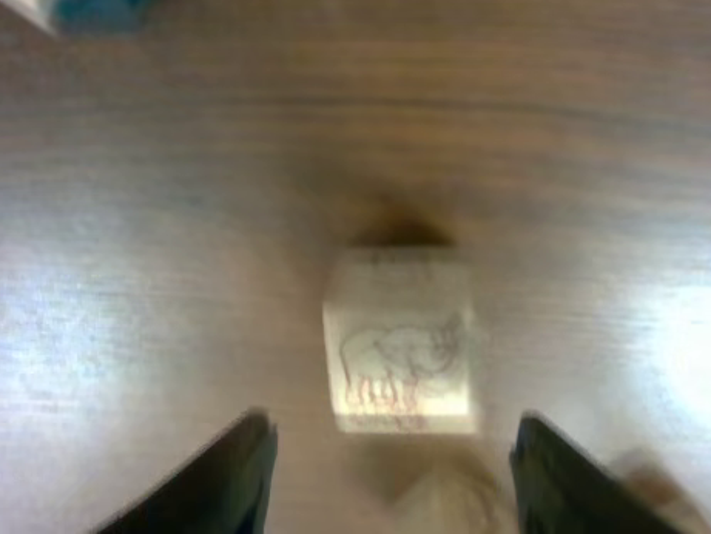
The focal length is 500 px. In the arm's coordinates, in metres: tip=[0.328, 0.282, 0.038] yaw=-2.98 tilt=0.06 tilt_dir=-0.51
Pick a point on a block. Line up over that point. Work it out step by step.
Block: pixel (400, 323)
Spot straight below the gripper: (393, 384)
Error right in the image ≈ 0.001 m
Error up in the image ≈ 0.013 m
Image right, in the arm's axes = (cos(yaw), sin(yaw)) = (cos(-2.98), sin(-2.98)) = (-0.987, -0.161)
Image up, in the arm's axes = (-sin(yaw), cos(yaw)) = (0.161, -0.987)
Move = error right × image right + error up × image up = 0.001 × (-0.987, -0.161) + 0.013 × (0.161, -0.987) = (0.001, -0.013) m
Goal = tip + move = (0.328, 0.282) + (0.001, -0.013) = (0.329, 0.269) m
Distance to move = √(0.001² + (-0.013)²) = 0.013 m
Lined up before moving (within 0.02 m)? 0.013 < 0.02, so yes
